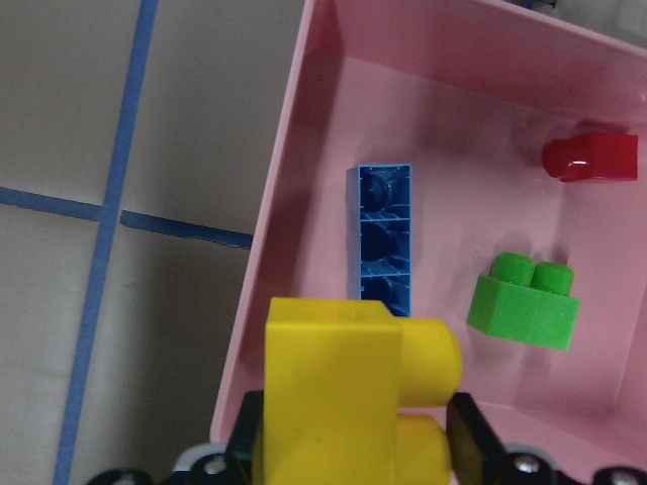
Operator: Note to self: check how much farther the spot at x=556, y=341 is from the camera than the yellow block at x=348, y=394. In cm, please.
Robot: 19.4
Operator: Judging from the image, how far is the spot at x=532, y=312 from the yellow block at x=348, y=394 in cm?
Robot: 23.2
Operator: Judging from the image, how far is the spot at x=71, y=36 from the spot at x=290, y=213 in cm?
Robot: 17.5
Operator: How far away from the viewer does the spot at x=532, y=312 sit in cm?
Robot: 31.8
